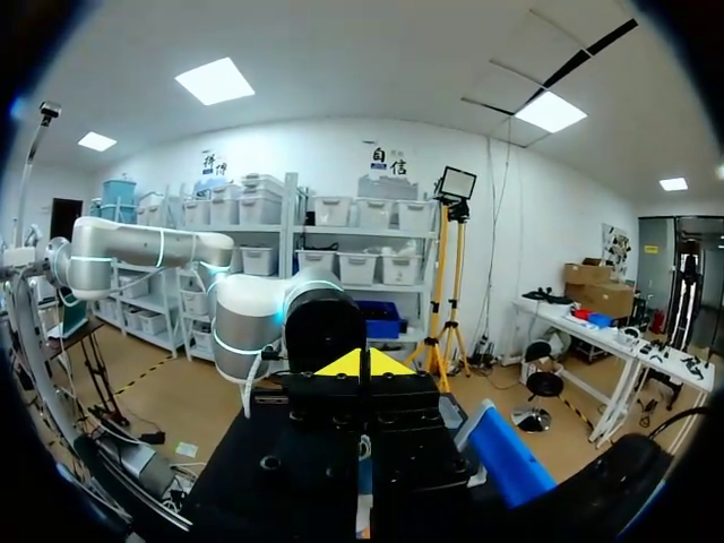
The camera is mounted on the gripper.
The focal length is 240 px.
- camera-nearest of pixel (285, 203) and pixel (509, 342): pixel (285, 203)
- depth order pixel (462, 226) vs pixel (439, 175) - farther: pixel (439, 175)
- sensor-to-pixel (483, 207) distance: 7.7 ft
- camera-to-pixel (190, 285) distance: 7.2 ft
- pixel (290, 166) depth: 7.4 ft
